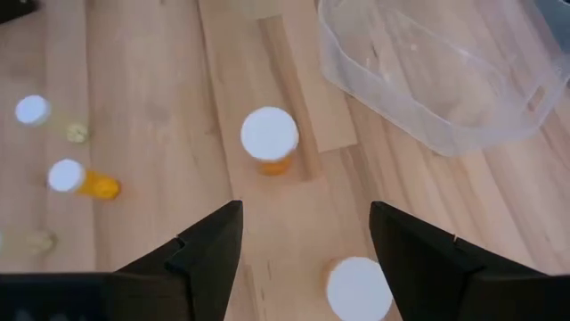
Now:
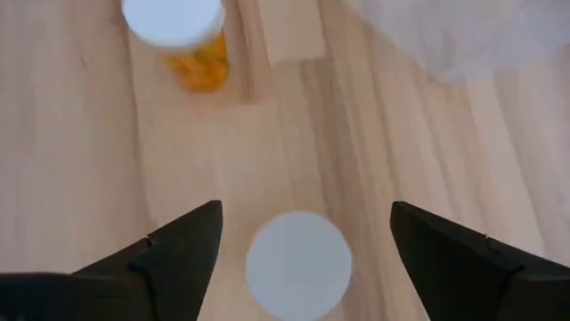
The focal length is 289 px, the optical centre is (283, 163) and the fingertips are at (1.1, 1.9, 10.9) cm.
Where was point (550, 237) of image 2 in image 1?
[544, 267]
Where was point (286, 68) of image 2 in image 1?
[330, 154]
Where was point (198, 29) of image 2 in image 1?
[284, 149]
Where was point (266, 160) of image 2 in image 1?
[323, 218]
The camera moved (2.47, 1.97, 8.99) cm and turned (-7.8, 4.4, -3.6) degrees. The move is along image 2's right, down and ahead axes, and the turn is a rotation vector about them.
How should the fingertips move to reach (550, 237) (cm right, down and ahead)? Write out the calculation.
Match in image 1: (544, 267)
Lens distortion: small
Without the rotation = (544, 267) rotated by (7.8, -4.4, 3.6) degrees = (492, 233)
Disparity in x = 492 − 550 = -58 px
Pixels from centre = 492 − 283 = 209 px
Depth = (focal length × move right − pixels from centre × move ahead) / disparity = (289 × 2.47 − 209 × 8.99) / (-58) = (713.83 − 1878.91) / (-58) = -1165.08 / (-58) = 20.1 cm
Right of the camera ≈ 18.8 cm
Down from the camera ≈ 5.2 cm
Offset = (right, down, depth) − fingertips = (18.8, 5.2, 20.1) − (1.1, 1.9, 10.9) = (17.7, 3.3, 9.2) cm
Would the fingertips close on that exact spot? no
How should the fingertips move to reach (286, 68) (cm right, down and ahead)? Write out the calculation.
Match in image 1: (330, 154)
Lens distortion: small
Without the rotation = (330, 154) rotated by (7.8, -4.4, 3.6) degrees = (310, 117)
Disparity in y = 117 − 68 = 49 px
Pixels from centre = 117 − 163 = -46 px
Depth = (focal length × move down − pixels from centre × move ahead) / disparity = (289 × 1.97 − (-46) × 8.99) / 49 = (569.33 − (-413.54)) / 49 = 982.87 / 49 = 20.1 cm
Right of the camera = (x − centre x) × depth / focal length = (286 − 283) × 20.1 / 289 = 0.2 cm
Down from the camera = (y − centre y) × depth / focal length = (68 − 163) × 20.1 / 289 = -6.6 cm
Offset = (right, down, depth) − fingertips = (0.2, -6.6, 20.1) − (1.1, 1.9, 10.9) = (-0.9, -8.5, 9.2) cm
Would the fingertips close on that exact spot? no
